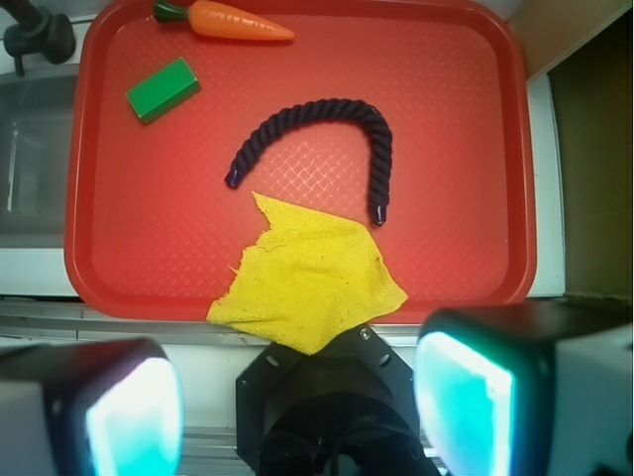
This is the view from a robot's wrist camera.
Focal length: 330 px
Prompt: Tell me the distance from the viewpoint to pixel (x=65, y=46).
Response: 278mm

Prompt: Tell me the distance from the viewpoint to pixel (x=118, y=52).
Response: 289mm

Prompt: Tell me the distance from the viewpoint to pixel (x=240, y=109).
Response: 289mm

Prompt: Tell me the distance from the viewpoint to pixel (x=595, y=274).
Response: 272mm

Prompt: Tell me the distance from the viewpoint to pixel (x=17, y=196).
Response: 283mm

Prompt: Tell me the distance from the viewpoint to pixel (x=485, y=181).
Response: 294mm

